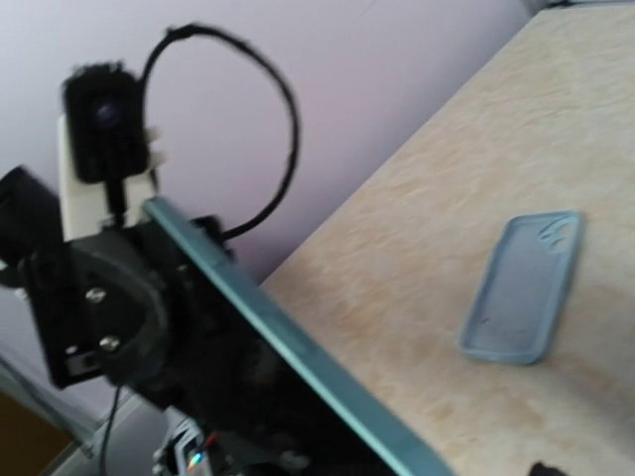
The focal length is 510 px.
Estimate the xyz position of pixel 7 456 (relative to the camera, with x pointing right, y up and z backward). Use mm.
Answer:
(-758, -543, -1085)

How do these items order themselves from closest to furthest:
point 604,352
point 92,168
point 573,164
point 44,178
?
1. point 92,168
2. point 604,352
3. point 573,164
4. point 44,178

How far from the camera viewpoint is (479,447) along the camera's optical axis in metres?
0.34

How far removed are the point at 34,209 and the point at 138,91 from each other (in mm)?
110

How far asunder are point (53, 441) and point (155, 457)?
0.56 metres

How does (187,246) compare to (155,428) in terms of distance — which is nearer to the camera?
(187,246)

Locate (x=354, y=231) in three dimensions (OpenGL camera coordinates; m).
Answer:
(0.055, 0.009, -0.652)

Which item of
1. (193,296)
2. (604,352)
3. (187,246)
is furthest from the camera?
(604,352)

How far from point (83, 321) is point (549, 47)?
68.7 centimetres

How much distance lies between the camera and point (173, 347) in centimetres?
17.0

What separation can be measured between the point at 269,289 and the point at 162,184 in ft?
0.68

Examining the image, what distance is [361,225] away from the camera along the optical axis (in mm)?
651

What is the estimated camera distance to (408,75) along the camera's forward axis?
0.75 m

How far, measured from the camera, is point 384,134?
30.34 inches

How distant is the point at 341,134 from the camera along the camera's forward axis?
2.452 ft

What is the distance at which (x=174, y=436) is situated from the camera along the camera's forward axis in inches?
23.35

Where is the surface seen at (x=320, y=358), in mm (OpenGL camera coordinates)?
(2, -23, -94)

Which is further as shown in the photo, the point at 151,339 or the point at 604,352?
the point at 604,352

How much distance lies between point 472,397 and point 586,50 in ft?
1.57

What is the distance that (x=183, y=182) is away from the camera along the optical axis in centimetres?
69.0

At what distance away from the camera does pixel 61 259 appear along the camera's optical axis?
206 mm

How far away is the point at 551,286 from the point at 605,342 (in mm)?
76

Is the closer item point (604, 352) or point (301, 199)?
point (604, 352)
